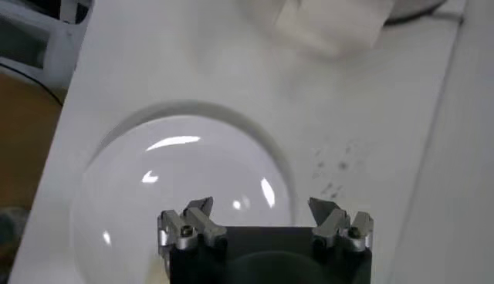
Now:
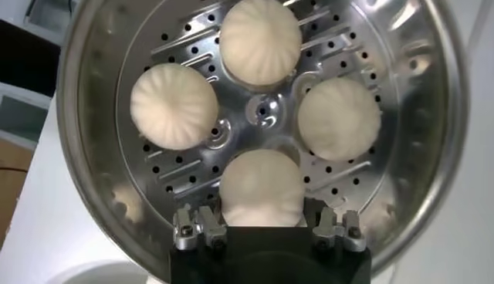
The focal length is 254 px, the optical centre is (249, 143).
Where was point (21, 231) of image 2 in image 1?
[89, 73]
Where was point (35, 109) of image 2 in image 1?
[30, 30]
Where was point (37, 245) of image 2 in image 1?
[106, 89]
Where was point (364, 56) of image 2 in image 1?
out of view
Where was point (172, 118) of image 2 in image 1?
out of view
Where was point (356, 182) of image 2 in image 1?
out of view
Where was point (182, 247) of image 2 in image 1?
on the gripper
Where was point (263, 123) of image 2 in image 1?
out of view
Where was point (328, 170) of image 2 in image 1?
out of view
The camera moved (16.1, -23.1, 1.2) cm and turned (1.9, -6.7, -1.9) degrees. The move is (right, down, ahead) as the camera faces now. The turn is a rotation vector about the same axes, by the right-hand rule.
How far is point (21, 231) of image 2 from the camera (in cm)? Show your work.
In image 1: (89, 73)
Lens distortion: small
Without the rotation = (89, 73) rotated by (-1.9, 6.7, 1.9) degrees = (131, 82)
Shift in y = 82 - 231 = -149 px
Pixels from centre = 82 - 143 = -61 px
Depth = (focal length * move down - pixels from centre * move ahead) / shift = (254 * (-23.1) - (-61) * 1.2) / (-149) = (-5867.4 - (-73.2)) / (-149) = -5794.2 / (-149) = 38.9 cm
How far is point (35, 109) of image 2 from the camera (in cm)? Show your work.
In image 1: (30, 30)
Lens distortion: small
Without the rotation = (30, 30) rotated by (-1.9, 6.7, 1.9) degrees = (83, 43)
Shift in y = 43 - 109 = -66 px
Pixels from centre = 43 - 143 = -100 px
Depth = (focal length * move down - pixels from centre * move ahead) / shift = (254 * (-23.1) - (-100) * 1.2) / (-66) = (-5867.4 - (-120)) / (-66) = -5747.4 / (-66) = 87.1 cm
